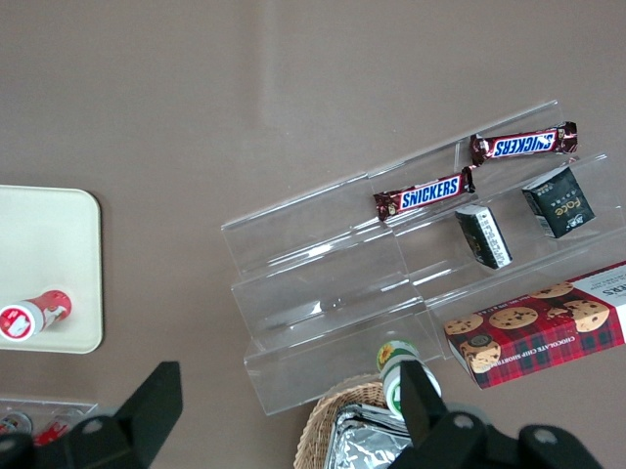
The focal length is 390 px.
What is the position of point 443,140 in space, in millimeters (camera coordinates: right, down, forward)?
(182, -134, 569)

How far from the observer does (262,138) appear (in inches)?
22.51

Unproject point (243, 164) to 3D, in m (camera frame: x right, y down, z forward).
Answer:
(-0.113, -0.100, 0.576)

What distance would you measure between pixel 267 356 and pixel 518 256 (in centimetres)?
39.0

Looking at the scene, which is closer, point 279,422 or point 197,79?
point 197,79

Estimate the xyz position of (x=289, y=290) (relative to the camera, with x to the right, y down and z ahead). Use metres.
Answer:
(-0.045, 0.089, 0.585)

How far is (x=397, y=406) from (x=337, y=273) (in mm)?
265

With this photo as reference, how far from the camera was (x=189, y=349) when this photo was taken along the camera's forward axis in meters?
0.612

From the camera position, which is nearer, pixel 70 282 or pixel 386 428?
pixel 386 428

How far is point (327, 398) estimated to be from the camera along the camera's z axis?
0.541 m

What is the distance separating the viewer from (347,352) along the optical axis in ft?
1.717

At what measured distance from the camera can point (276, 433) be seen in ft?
2.056

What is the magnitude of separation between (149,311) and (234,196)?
0.734ft

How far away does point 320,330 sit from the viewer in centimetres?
54.7

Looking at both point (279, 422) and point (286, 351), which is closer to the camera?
point (286, 351)

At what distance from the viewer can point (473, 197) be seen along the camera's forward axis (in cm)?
53.4

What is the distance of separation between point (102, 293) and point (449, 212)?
1.763 feet

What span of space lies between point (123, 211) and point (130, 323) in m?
0.175

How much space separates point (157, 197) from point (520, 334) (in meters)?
0.507

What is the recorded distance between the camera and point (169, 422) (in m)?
0.131

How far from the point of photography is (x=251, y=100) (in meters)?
0.566
